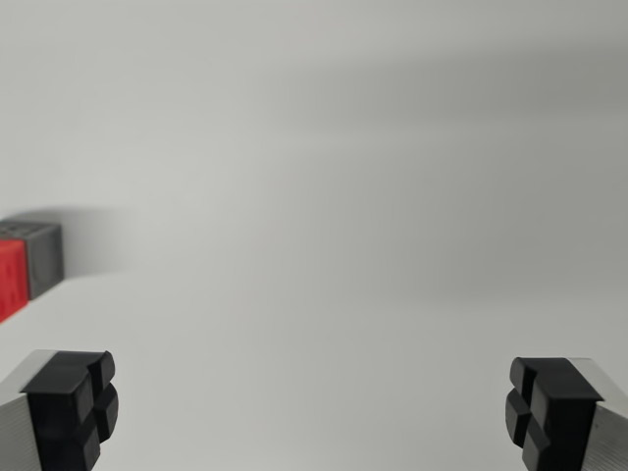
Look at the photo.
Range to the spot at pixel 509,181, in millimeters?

427 millimeters

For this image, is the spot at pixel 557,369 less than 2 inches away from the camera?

nope

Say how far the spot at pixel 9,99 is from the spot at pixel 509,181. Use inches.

16.8 inches

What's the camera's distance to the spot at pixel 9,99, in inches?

16.4 inches

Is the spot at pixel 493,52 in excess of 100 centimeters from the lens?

nope

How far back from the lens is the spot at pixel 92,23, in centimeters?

40.1 centimeters

